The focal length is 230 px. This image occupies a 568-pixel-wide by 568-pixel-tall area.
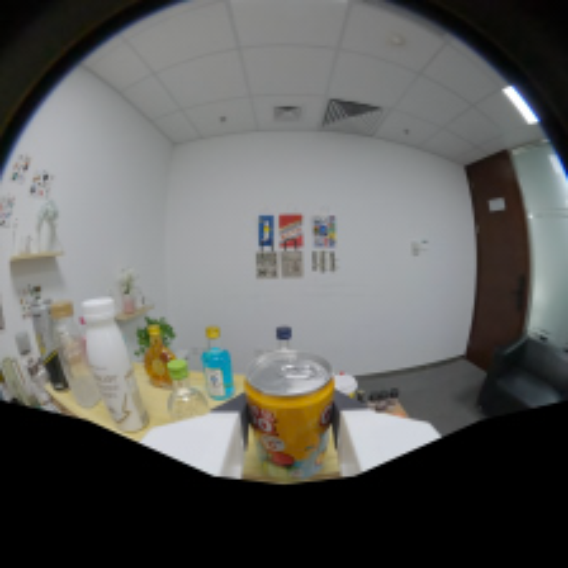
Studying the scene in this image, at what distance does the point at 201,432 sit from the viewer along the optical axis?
0.234ft

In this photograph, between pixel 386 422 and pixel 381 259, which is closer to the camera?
pixel 386 422

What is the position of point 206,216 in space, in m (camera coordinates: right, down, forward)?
(-0.714, -0.634, 1.890)

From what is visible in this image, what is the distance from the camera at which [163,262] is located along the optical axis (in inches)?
74.78

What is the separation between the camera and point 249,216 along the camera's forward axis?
1.892m

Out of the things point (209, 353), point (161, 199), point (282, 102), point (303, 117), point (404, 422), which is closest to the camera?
point (404, 422)

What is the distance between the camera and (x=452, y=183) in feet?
6.006

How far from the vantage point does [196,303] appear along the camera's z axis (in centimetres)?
197.0

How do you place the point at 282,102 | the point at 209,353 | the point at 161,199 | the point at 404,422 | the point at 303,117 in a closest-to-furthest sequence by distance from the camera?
1. the point at 404,422
2. the point at 209,353
3. the point at 282,102
4. the point at 303,117
5. the point at 161,199

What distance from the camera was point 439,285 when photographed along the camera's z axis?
1.958 m

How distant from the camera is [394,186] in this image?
1.853m

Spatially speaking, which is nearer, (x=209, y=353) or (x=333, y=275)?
(x=209, y=353)

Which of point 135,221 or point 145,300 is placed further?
point 145,300

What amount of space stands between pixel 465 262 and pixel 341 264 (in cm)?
161.9

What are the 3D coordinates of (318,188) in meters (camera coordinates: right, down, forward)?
(0.309, -0.879, 1.866)

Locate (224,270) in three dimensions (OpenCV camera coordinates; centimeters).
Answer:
(-53.6, -13.9, 194.0)

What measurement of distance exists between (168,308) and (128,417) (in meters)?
2.066

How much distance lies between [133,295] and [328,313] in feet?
5.329

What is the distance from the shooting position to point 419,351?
80.28 inches

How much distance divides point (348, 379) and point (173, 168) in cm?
233.8

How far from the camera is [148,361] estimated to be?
26.5cm

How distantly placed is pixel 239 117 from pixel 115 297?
70.93 inches

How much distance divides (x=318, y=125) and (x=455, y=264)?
2.079 meters
